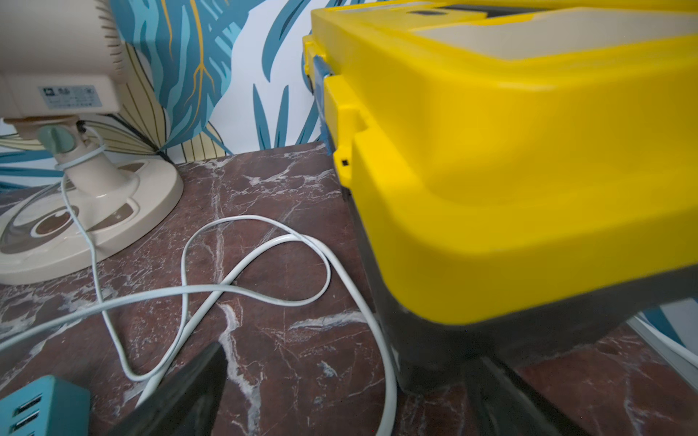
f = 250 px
the close yellow toolbox at pixel (510, 118) lateral side vs the fingertips: right
sideways alignment to the light-blue power strip at pixel (61, 406): left by 0.180 metres
wrist-cam vertical offset from the gripper's centerline to the close yellow toolbox at pixel (510, 118): up by 0.082 metres
Gripper-view vertical move to the light-blue power strip at pixel (61, 406): down
the light-blue power strip at pixel (61, 406) observed depth: 0.156 metres
